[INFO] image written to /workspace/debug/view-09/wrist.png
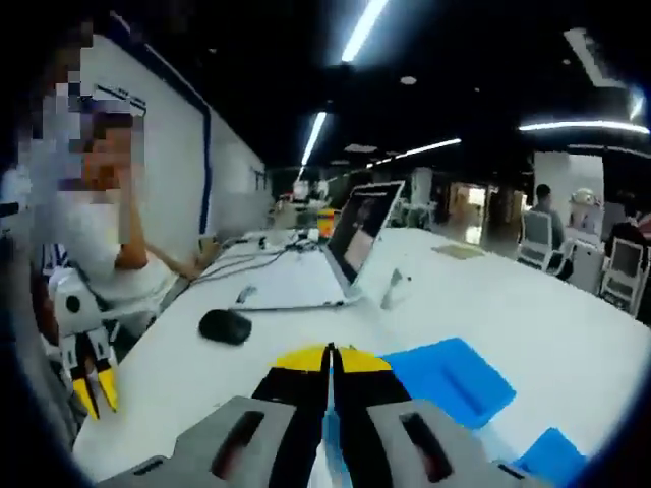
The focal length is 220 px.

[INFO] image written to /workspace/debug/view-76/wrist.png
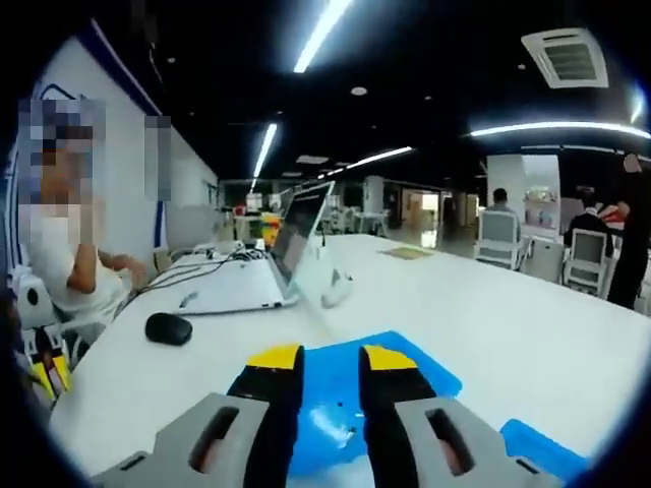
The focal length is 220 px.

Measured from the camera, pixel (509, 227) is 64 in away.
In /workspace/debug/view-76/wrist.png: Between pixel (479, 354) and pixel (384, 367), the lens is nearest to pixel (384, 367).
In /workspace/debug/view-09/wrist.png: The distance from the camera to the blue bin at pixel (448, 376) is 8 in.
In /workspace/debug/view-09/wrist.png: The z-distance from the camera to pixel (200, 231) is 107 in.
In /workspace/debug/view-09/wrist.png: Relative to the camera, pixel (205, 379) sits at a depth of 8 in.
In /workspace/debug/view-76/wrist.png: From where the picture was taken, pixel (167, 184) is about 104 in away.
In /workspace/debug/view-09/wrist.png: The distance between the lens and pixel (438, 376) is 8 in.
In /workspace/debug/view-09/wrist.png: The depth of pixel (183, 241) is 90 in.
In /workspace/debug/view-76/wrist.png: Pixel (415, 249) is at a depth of 40 in.
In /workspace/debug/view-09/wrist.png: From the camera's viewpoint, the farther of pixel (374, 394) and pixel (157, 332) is pixel (157, 332).
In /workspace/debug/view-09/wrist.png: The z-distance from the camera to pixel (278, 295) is 17 in.
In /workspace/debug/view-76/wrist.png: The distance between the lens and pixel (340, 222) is 201 in.
